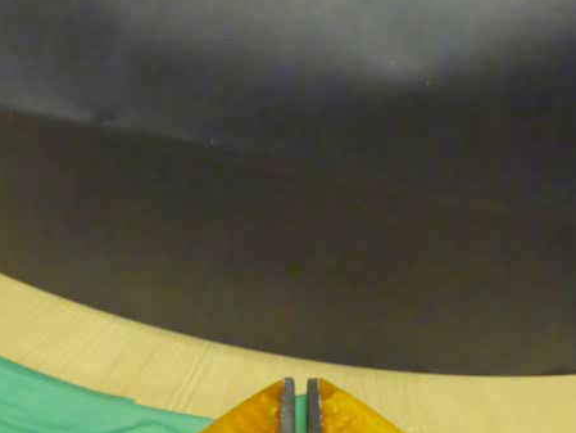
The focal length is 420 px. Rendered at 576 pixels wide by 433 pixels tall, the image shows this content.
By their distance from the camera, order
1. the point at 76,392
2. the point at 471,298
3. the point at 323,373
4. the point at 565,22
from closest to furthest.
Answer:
the point at 565,22, the point at 76,392, the point at 471,298, the point at 323,373

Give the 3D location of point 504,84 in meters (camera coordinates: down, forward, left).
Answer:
(-0.083, 0.198, -0.121)

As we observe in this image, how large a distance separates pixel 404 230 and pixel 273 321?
0.386ft

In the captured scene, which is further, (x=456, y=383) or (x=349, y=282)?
(x=456, y=383)

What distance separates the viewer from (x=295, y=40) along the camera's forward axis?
0.680ft

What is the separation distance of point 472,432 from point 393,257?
6.35 inches

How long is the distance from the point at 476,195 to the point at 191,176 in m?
0.170

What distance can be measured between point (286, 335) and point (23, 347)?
0.652 feet

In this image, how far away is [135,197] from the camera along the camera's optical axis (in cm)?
25.1

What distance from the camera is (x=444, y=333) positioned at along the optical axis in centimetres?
27.4

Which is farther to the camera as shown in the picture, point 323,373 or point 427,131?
point 323,373

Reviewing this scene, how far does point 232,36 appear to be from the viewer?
0.211 m

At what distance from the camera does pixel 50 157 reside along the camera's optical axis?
24.6cm

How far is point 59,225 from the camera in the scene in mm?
268

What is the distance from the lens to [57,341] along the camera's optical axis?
0.865 ft

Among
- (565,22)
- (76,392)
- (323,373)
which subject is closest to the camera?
(565,22)

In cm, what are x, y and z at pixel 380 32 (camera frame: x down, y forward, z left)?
(-11.3, 20.1, -5.0)

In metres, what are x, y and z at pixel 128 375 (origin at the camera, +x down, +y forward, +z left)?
(0.125, 0.252, 0.111)

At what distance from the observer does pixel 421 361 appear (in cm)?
29.0

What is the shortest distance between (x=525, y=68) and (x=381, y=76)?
0.283 feet

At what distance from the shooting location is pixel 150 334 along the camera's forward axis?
30.5cm

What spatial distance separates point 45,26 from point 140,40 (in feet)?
0.281

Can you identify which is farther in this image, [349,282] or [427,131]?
[349,282]
